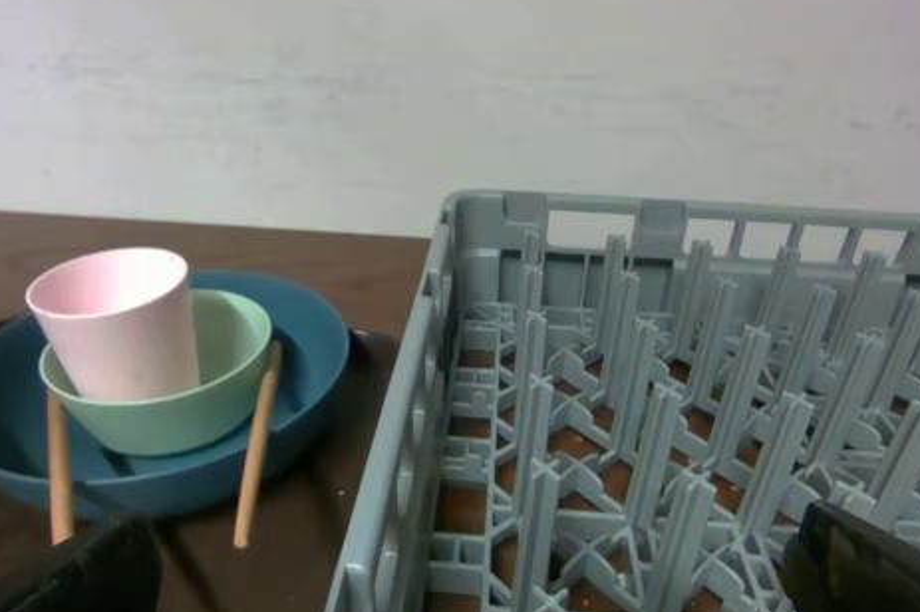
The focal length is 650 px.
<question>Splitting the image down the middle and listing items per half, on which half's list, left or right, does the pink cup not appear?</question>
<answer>right</answer>
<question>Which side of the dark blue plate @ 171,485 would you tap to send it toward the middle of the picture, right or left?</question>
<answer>left</answer>
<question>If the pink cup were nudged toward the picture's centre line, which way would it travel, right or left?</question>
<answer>right</answer>
